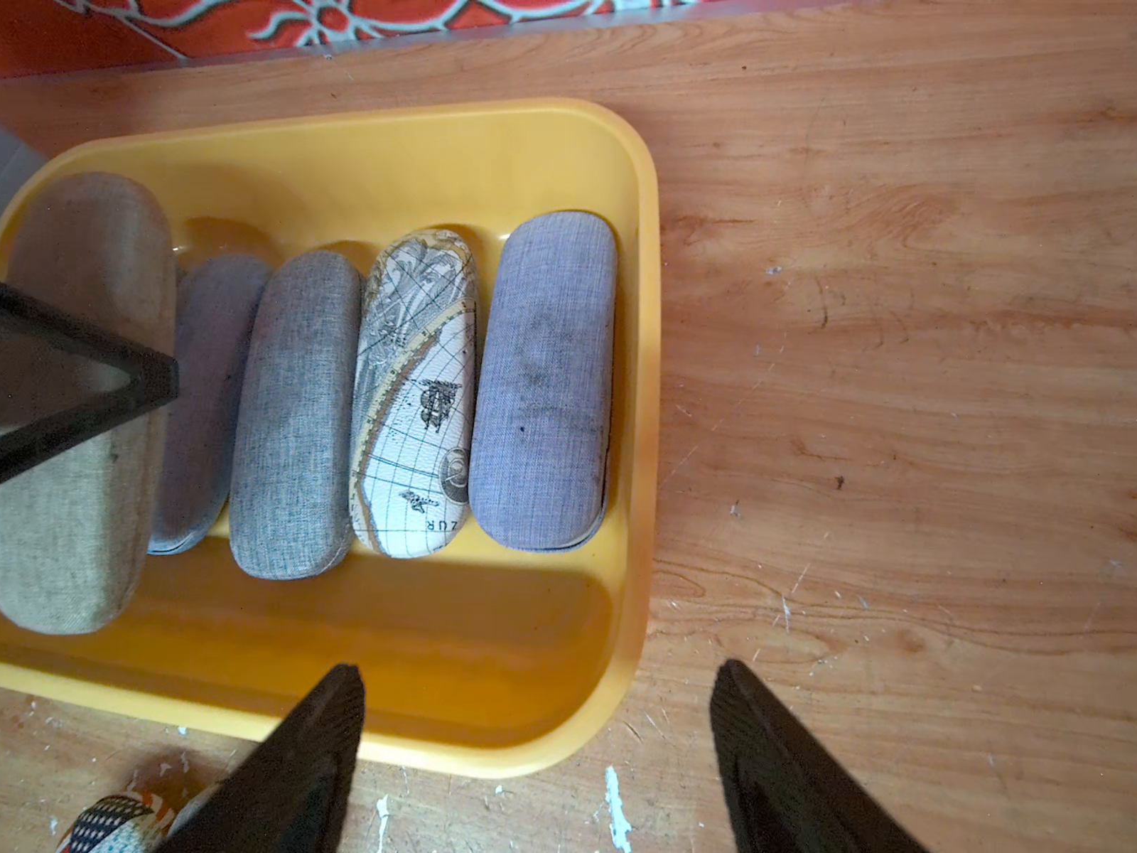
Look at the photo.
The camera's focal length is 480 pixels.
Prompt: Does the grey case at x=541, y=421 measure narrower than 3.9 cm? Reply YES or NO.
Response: NO.

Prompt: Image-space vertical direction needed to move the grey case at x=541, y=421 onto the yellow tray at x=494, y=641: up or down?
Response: Down.

